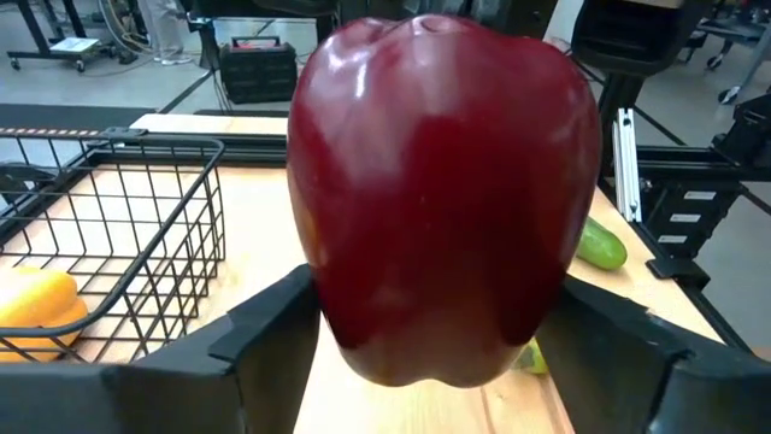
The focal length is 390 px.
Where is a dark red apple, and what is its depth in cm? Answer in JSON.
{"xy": [446, 125], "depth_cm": 6.4}
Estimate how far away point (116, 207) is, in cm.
47.9
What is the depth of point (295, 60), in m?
2.83
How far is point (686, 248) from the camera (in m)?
0.65
